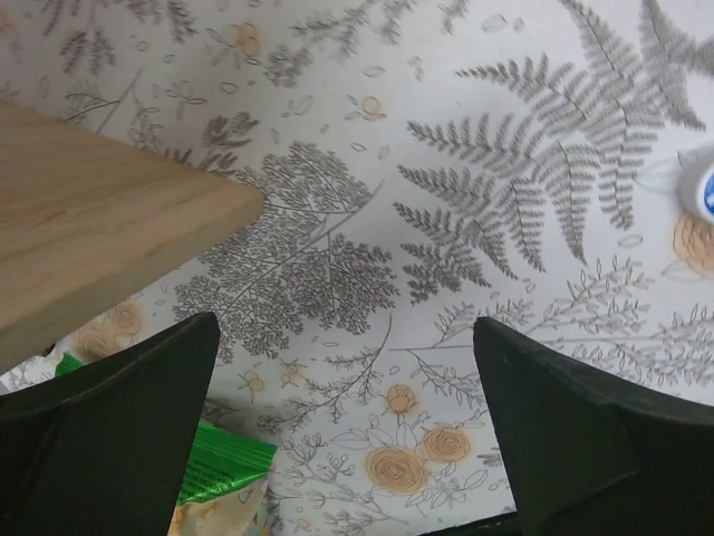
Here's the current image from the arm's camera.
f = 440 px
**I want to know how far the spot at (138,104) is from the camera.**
Maybe 0.23 metres.

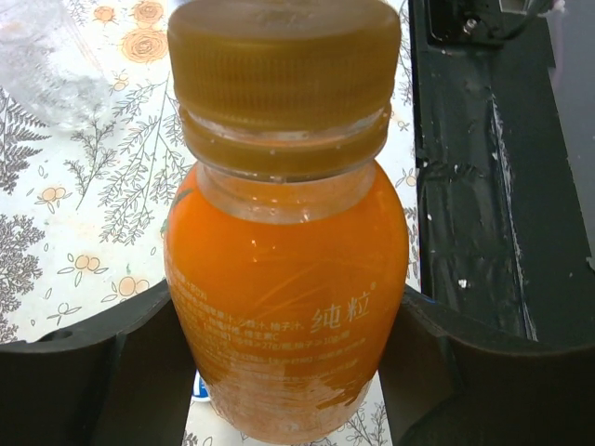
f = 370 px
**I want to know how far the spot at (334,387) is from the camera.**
Maybe 0.09 metres.

